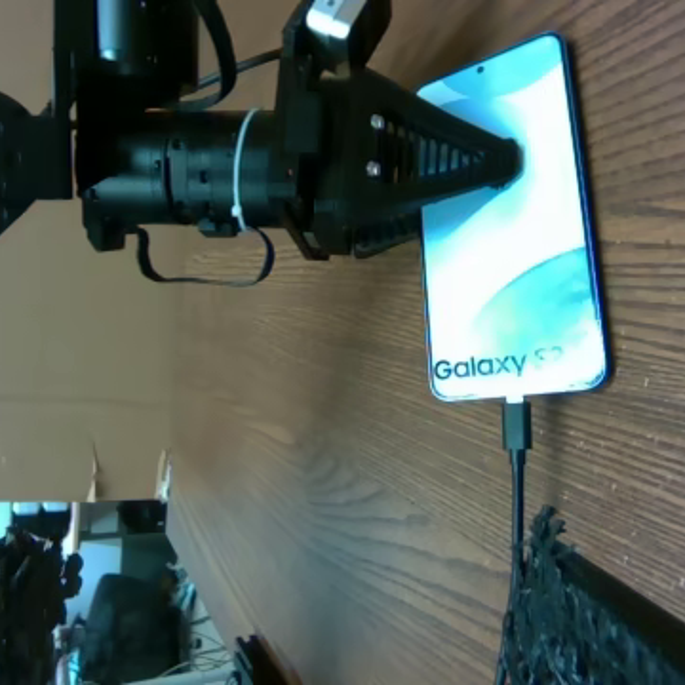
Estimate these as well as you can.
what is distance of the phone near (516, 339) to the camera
Along the camera's viewing axis, the phone is 27.0 cm out.

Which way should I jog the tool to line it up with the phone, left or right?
To grasp the phone, the jaws have to slide right.

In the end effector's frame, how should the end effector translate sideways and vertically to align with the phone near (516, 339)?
Aligning the claw with the phone near (516, 339) in the gripper frame takes 9.7 cm right and 4.1 cm down.

